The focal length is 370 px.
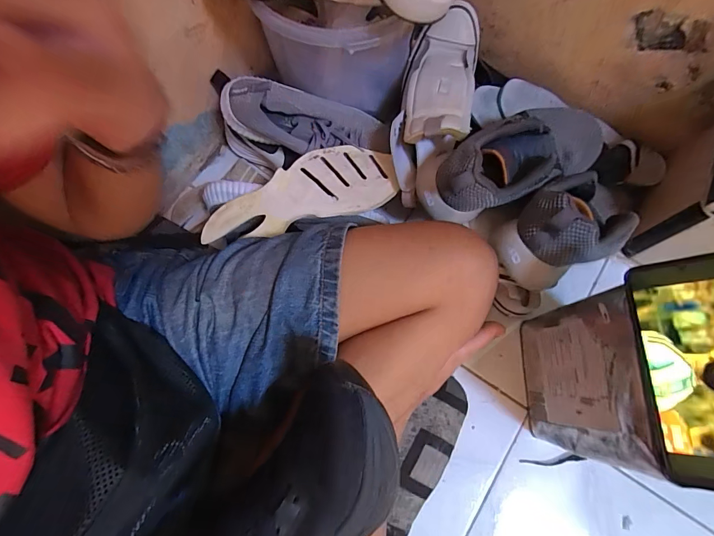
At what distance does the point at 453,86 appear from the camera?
499 mm

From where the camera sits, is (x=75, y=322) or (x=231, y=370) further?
(x=231, y=370)

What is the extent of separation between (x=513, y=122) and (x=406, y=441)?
41.5 cm

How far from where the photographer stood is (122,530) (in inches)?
12.27

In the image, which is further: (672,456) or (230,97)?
(230,97)

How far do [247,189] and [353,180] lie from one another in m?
0.148

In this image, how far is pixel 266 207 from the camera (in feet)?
1.594

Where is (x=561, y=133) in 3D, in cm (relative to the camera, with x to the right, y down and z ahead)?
(29.0, -19.1, 51.8)

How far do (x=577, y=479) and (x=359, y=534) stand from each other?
35.8cm

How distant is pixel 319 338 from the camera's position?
375mm

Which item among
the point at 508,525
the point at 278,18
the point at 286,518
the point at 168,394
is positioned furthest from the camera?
the point at 508,525

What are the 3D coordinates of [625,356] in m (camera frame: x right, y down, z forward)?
(0.241, 0.080, 0.329)

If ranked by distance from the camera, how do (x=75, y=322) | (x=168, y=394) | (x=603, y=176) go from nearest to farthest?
(x=75, y=322), (x=168, y=394), (x=603, y=176)

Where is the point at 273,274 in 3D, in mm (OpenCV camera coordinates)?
(-89, 7, 386)

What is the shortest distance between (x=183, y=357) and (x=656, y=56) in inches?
27.98

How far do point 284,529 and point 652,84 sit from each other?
713mm

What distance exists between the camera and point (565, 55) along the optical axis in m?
0.568

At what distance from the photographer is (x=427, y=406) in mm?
479

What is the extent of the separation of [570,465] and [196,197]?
26.57 inches

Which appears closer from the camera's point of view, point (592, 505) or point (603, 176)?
point (592, 505)

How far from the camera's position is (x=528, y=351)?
1.699ft

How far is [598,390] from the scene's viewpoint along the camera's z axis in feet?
1.205

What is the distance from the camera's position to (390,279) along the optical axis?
1.196ft
